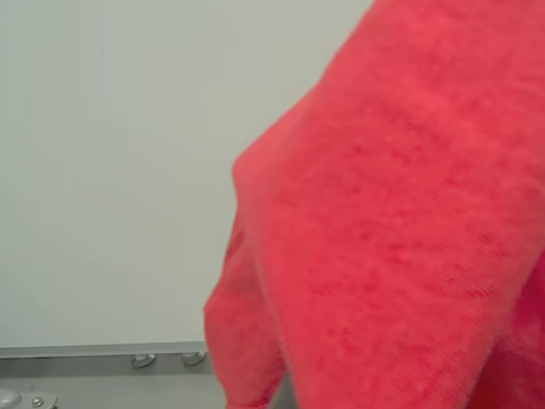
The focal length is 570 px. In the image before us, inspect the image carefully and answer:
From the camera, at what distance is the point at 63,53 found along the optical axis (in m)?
0.679

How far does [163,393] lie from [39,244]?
27.8 centimetres

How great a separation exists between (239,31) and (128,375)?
0.572 metres

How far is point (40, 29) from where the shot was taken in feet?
2.208

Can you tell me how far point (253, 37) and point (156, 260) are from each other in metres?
0.328

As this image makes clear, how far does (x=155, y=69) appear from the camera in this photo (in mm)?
664

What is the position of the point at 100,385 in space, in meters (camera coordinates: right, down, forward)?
(-0.264, 0.283, 0.898)

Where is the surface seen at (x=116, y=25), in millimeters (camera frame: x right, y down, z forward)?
(-168, -196, 653)

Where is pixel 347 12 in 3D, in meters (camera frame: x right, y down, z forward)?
(0.080, -0.201, 0.590)

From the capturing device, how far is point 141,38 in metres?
0.652

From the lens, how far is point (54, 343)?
0.881 metres

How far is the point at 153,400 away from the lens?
0.840 m

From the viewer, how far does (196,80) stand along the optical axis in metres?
0.659

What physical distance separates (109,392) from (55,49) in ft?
1.648

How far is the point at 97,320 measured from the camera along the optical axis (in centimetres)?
84.3

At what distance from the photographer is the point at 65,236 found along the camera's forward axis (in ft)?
2.591
